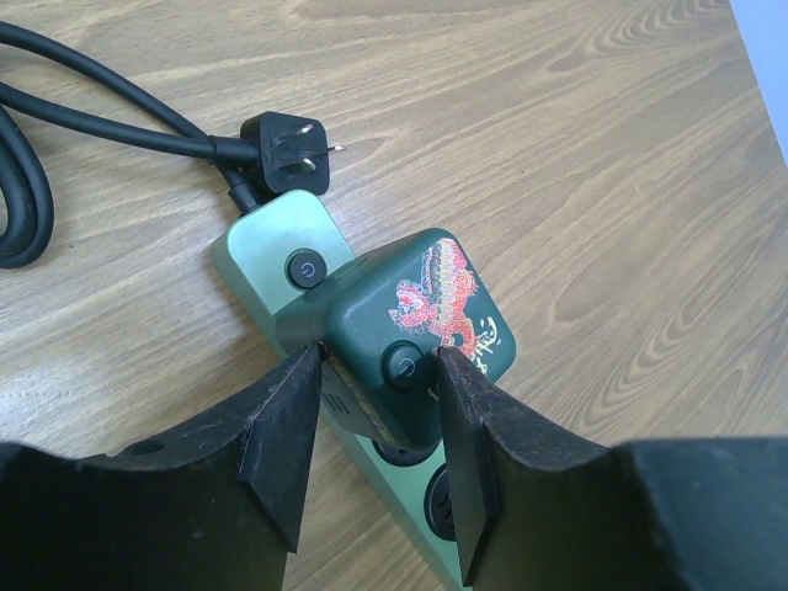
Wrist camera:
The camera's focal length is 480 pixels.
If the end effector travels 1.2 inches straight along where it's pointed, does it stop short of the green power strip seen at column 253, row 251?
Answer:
yes
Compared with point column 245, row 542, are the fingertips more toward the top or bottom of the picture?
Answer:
top
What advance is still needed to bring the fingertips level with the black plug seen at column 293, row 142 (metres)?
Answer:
0.10 metres
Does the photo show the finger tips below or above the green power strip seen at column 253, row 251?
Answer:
below
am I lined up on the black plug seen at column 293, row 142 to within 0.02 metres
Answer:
no
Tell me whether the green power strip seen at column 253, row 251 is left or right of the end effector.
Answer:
left
